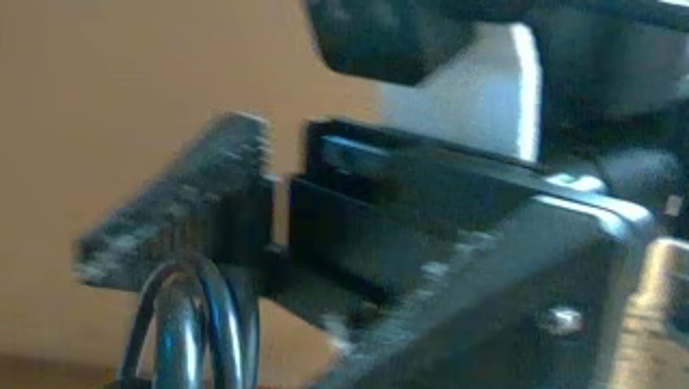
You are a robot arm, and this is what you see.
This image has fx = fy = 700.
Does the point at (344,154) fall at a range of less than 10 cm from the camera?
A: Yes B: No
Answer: B
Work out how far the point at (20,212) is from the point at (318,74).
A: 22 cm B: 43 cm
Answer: B
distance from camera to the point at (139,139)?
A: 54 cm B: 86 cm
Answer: B
